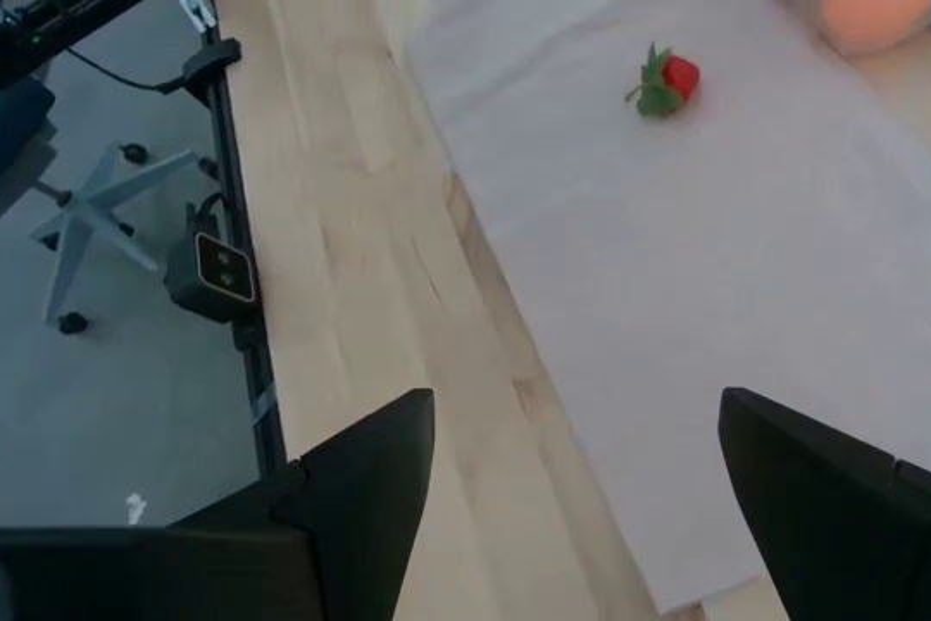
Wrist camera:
How far must I translate sideways so my jaws align with the strawberry at column 669, row 71? Answer: Right: 68 mm.
fingertips to the strawberry at column 669, row 71, forward component along the gripper's pointing direction only? Answer: 259 mm.
